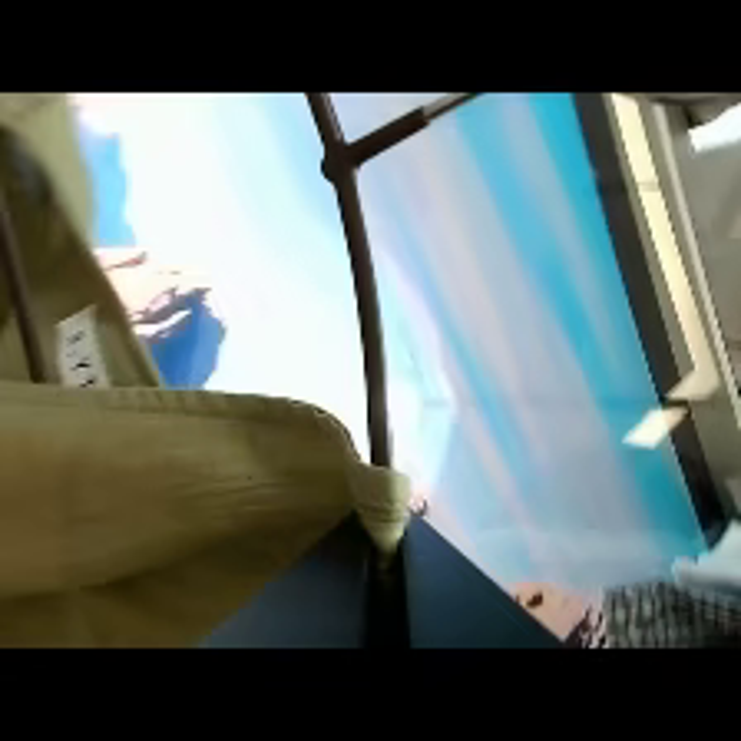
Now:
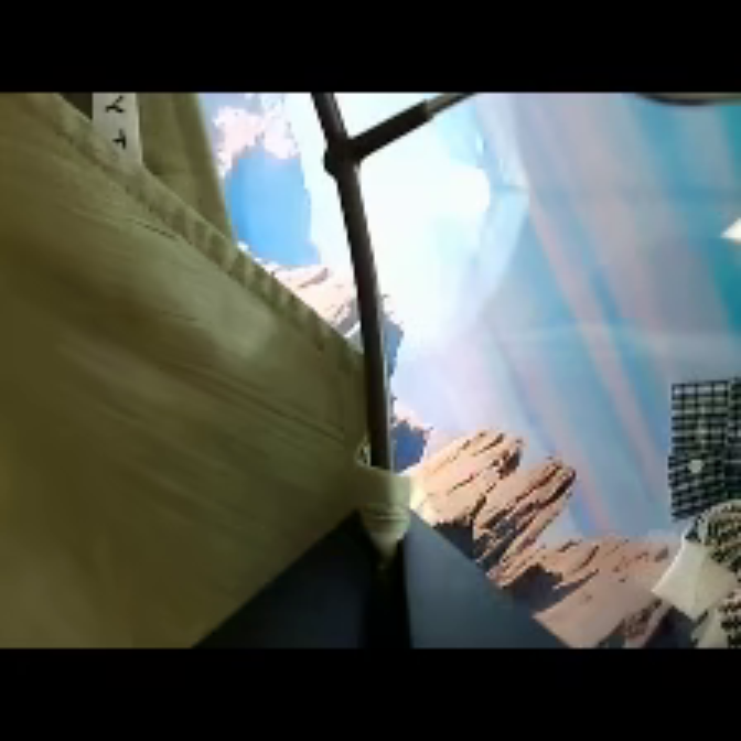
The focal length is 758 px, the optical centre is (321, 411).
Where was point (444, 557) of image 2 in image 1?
on the gripper
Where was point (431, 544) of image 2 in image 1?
on the gripper
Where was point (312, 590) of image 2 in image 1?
on the gripper
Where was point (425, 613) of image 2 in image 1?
on the gripper
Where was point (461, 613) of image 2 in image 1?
on the gripper
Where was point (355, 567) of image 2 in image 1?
on the gripper
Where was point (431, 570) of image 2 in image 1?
on the gripper
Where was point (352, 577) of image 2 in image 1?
on the gripper
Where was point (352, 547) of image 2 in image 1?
on the gripper
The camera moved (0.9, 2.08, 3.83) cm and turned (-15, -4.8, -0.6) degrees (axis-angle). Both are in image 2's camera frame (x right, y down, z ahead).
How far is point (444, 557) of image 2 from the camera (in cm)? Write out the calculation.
In image 1: it moves with the camera, so can't triangulate
Depth ≈ 13.4 cm
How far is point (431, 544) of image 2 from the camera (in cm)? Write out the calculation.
In image 1: it moves with the camera, so can't triangulate
Depth ≈ 14.1 cm
